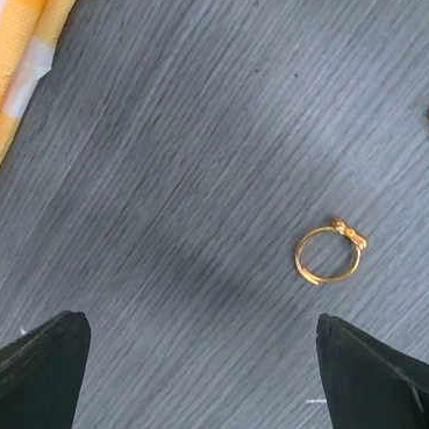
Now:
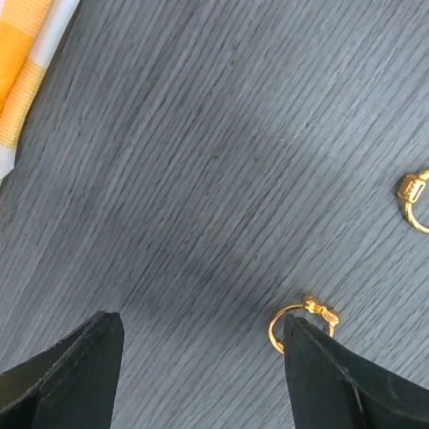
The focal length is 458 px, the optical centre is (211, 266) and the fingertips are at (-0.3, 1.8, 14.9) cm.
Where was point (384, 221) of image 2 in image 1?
[415, 145]
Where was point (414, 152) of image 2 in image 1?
out of view
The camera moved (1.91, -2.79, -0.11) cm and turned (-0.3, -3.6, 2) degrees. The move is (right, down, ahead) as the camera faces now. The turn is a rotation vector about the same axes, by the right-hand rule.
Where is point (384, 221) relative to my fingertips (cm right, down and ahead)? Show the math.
Match in image 1: (415, 145)
Lens distortion: small
Without the rotation = (415, 145) rotated by (0.3, 3.6, -2) degrees = (446, 131)
Shift in y = 131 - 221 = -90 px
Pixels from centre = 131 - 266 = -135 px
Depth = (focal length * move down - pixels from centre * move ahead) / shift = (458 * (-2.79) - (-135) * (-0.11)) / (-90) = (-1277.82 - 14.85) / (-90) = -1292.67 / (-90) = 14.4 cm
Right of the camera = (x - centre x) * depth / focal length = (384 - 211) * 14.4 / 458 = 5.4 cm
Down from the camera = (y - centre y) * depth / focal length = (221 - 266) * 14.4 / 458 = -1.4 cm
Offset = (right, down, depth) - fingertips = (5.4, -1.4, 14.4) - (-0.3, 1.8, 14.9) = (5.7, -3.2, -0.5) cm
If I closed now, would that point be between the fingertips? no
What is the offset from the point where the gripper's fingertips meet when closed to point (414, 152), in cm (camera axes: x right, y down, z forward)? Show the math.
Match in image 1: out of view, so can't triangulate
Depth: about 13.4 cm
Right of the camera = (x - centre x) * depth / focal length = (414 - 211) * 13.4 / 458 = 5.9 cm
Down from the camera = (y - centre y) * depth / focal length = (152 - 266) * 13.4 / 458 = -3.3 cm
Offset = (right, down, depth) - fingertips = (5.9, -3.3, 13.4) - (-0.3, 1.8, 14.9) = (6.2, -5.1, -1.5) cm
If I closed now, would that point be between the fingertips? no
